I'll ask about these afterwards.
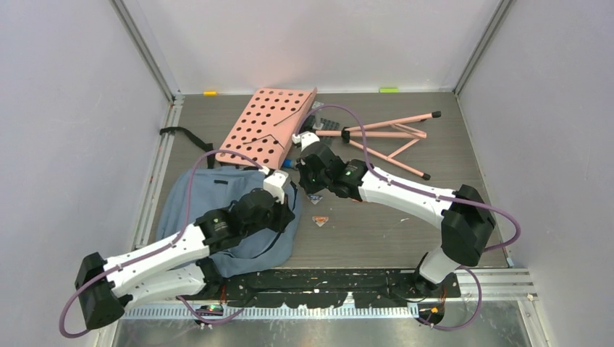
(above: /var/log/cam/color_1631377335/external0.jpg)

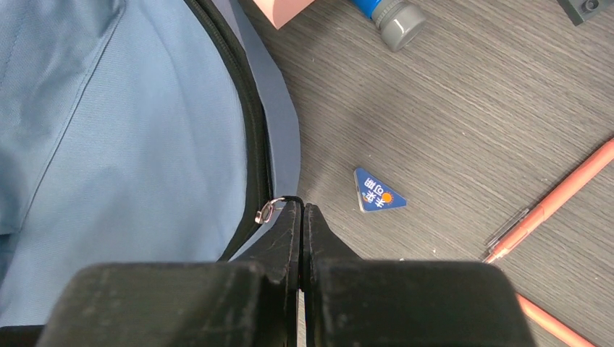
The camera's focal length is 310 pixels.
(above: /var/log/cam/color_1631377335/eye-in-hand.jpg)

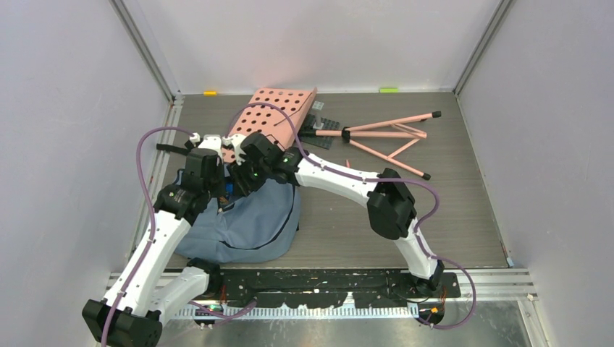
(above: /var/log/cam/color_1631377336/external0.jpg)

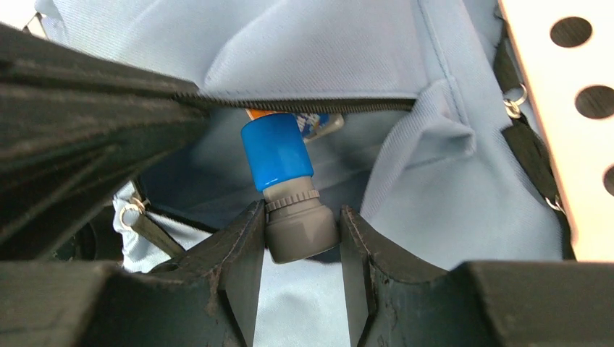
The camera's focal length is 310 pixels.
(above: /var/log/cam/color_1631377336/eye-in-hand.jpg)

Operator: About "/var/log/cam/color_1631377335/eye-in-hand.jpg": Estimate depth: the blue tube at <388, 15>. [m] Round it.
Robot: 0.23m
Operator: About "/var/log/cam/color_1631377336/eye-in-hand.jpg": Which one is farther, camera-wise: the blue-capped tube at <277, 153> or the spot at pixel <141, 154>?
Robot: the blue-capped tube at <277, 153>
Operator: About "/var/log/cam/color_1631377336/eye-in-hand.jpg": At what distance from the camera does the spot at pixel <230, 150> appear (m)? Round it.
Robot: 0.21m
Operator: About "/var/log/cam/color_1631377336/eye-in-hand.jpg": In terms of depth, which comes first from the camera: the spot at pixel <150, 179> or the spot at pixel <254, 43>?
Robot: the spot at pixel <254, 43>
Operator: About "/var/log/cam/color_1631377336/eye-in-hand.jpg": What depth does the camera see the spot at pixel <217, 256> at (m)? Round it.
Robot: 0.08m
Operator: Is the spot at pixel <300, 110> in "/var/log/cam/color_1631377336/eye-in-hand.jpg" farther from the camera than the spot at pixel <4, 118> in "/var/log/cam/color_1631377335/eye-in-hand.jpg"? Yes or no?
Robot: no
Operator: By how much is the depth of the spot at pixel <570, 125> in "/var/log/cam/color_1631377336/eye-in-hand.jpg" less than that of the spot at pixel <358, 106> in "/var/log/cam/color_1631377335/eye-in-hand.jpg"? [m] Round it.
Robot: 0.10m
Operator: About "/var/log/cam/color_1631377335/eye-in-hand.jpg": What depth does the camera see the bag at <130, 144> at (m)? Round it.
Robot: 0.26m
